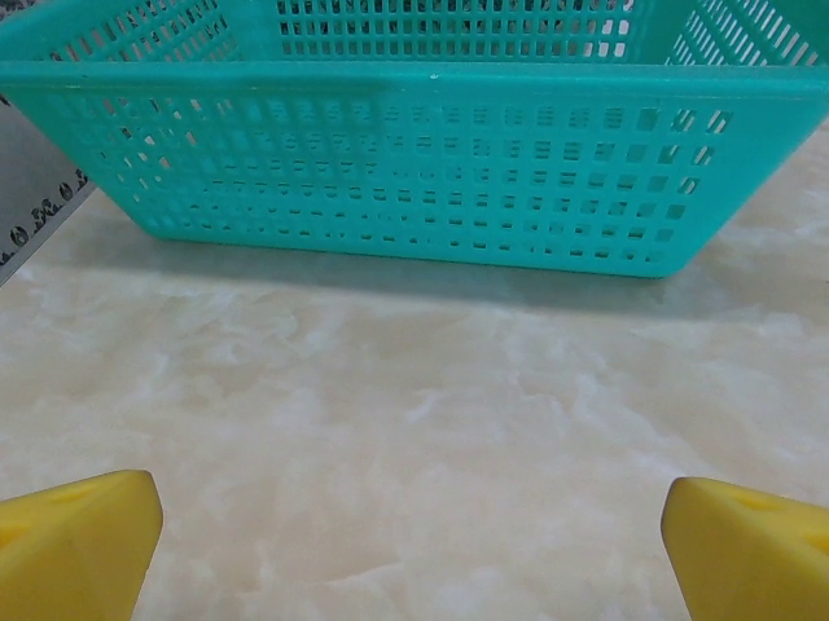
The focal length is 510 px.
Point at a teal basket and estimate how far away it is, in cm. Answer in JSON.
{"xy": [415, 168], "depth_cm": 19.7}
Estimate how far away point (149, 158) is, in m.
0.219
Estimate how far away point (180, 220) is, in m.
0.255
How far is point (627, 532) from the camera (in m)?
0.157
